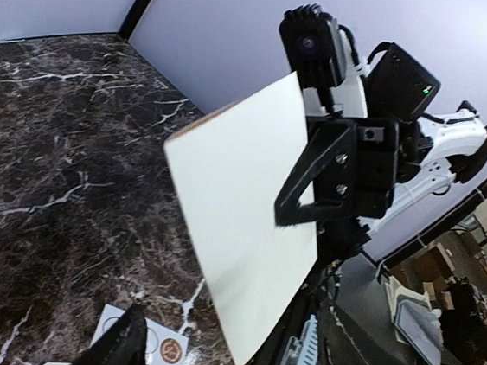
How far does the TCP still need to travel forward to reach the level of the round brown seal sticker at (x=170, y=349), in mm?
About 119mm.
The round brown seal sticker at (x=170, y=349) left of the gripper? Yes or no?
yes
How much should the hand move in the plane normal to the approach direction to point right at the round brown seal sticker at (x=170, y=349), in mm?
69mm left and 238mm down.
